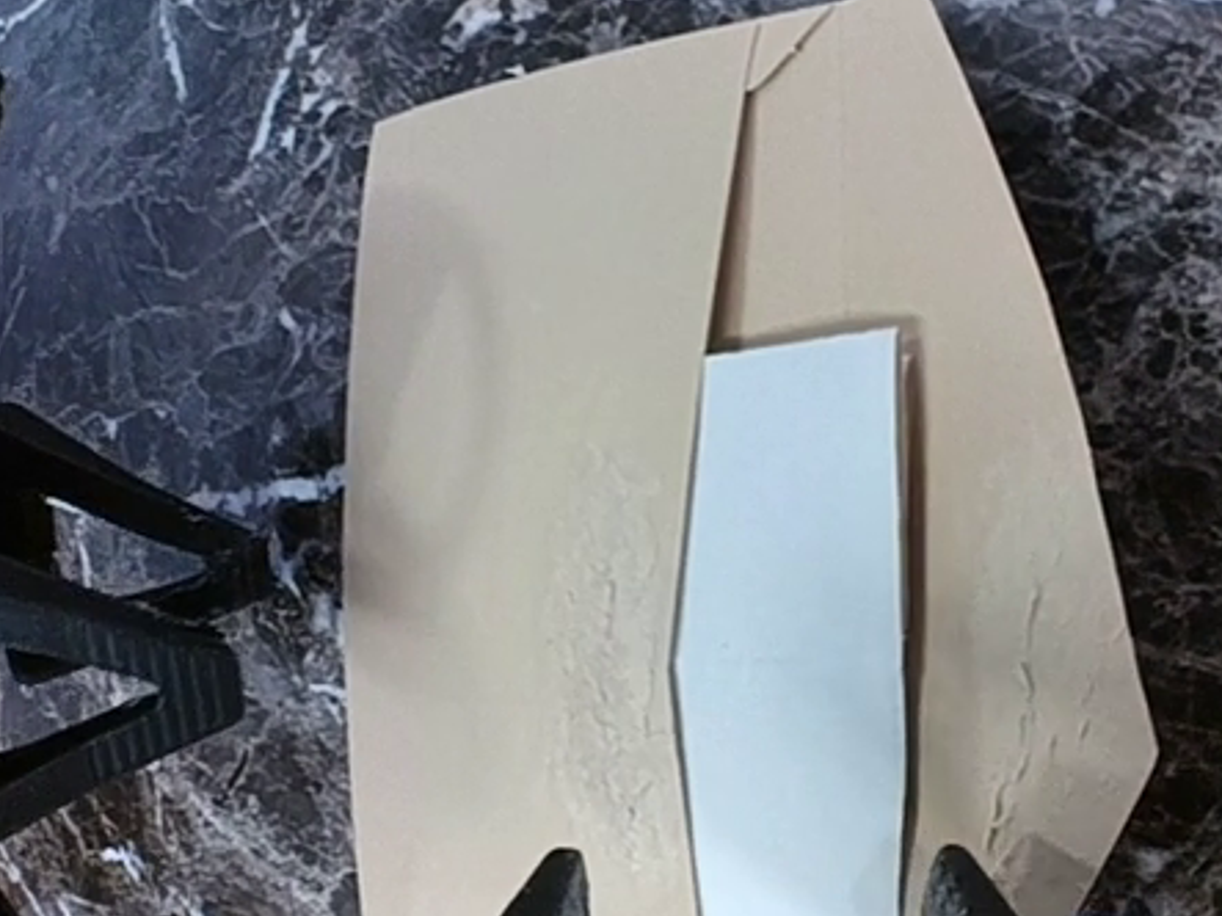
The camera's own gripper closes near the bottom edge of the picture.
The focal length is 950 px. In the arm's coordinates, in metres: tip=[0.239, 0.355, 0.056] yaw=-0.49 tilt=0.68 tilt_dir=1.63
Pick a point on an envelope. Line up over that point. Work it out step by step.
Envelope: at (586, 227)
Going straight down, the gripper lands at: (866, 794)
Error right in the image ~ -0.052 m
Error up in the image ~ 0.093 m
Image right, in the arm's axes = (cos(yaw), sin(yaw)) = (cos(-0.49), sin(-0.49)) = (0.882, -0.471)
Image up, in the arm's axes = (-sin(yaw), cos(yaw)) = (0.471, 0.882)
Move = error right * image right + error up * image up = -0.052 * (0.882, -0.471) + 0.093 * (0.471, 0.882) = (-0.002, 0.107) m
New position = tip + move = (0.239, 0.355) + (-0.002, 0.107) = (0.237, 0.462) m
Distance to move = sqrt((-0.002)**2 + 0.107**2) = 0.107 m
Lined up to begin with (within 0.02 m)? 0.107 >= 0.02, so no
